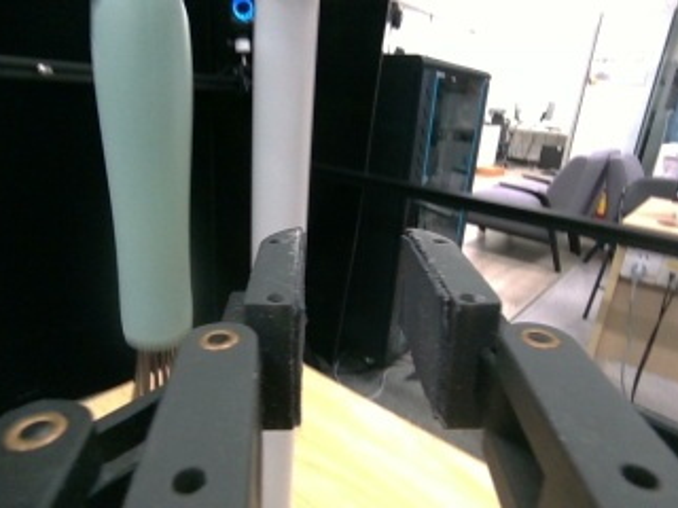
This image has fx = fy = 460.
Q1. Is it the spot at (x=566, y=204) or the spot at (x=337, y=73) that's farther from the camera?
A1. My answer is the spot at (x=566, y=204).

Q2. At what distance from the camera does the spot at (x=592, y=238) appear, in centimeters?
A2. Close to 98.9 centimeters.

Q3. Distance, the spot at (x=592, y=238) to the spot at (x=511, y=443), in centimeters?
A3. roughly 105.2 centimeters

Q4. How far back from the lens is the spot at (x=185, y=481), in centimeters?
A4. About 4.8 centimeters from the camera.

